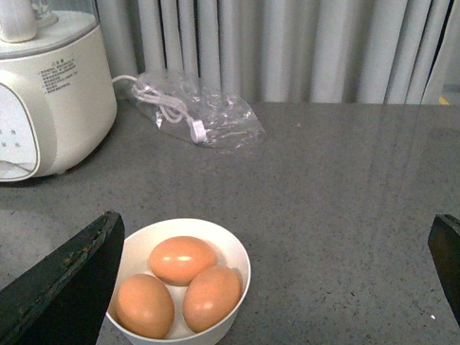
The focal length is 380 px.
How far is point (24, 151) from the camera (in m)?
0.417
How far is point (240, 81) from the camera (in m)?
0.684
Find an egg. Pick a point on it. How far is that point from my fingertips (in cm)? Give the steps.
Where the fingertips would meet: at (269, 224), depth ≈ 10.0 cm
Egg: at (145, 304), depth ≈ 28.1 cm
Ahead = object depth − fingertip depth = 28.1 − 10.0 = 18.1 cm
Right of the fingertips ≈ -7.8 cm
Down from the fingertips ≈ 10.1 cm
Straight-line distance = √(ahead² + right² + down²) = √(18.1² + (-7.8)² + 10.1²) = 22.1 cm
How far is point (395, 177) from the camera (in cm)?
48.7
